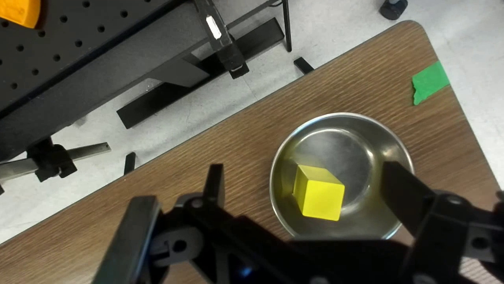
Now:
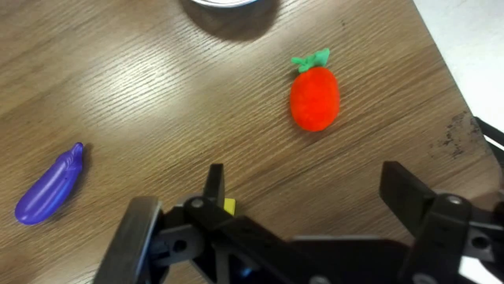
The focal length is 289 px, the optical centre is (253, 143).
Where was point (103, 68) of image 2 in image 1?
hidden
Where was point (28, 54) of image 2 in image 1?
hidden
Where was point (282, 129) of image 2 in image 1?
out of view
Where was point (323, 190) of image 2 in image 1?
out of view
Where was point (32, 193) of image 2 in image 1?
out of view
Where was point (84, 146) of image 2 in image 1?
out of view
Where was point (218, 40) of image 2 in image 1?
hidden
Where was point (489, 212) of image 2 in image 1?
on the gripper
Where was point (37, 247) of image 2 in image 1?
out of view
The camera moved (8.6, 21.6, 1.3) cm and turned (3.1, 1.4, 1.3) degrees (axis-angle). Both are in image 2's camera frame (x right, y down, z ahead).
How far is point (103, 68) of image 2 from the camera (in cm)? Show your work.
Match in image 1: hidden, so can't triangulate
Depth by eye ≈ 28.4 cm
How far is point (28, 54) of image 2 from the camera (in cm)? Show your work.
Match in image 1: hidden, so can't triangulate
Depth by eye ≈ 28.3 cm
